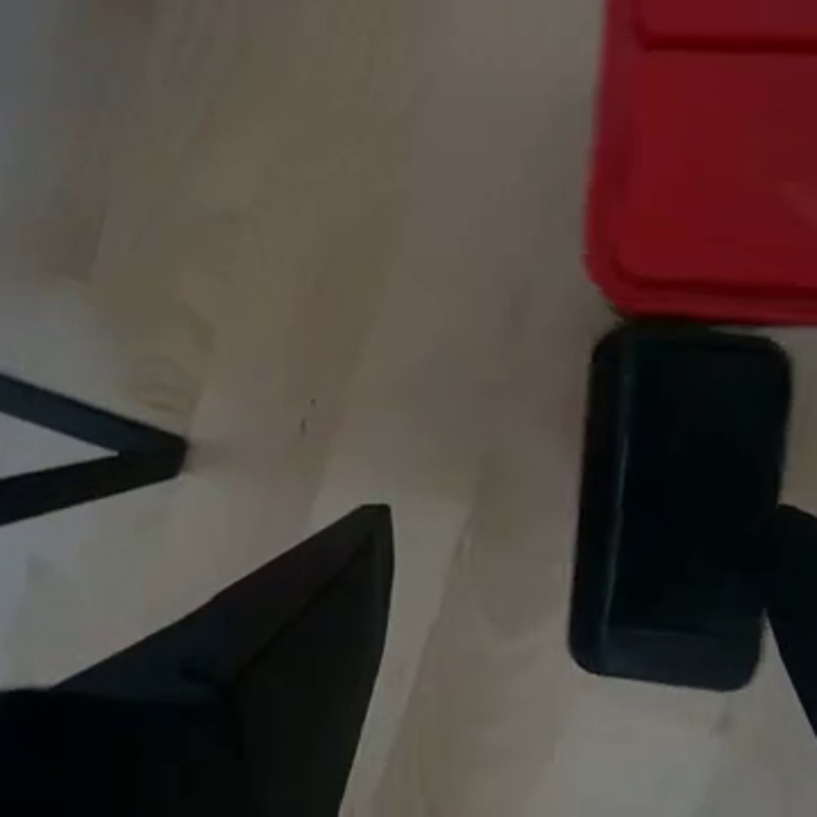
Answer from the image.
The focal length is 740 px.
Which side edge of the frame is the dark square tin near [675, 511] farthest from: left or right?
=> left
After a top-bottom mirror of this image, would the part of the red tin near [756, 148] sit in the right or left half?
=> right
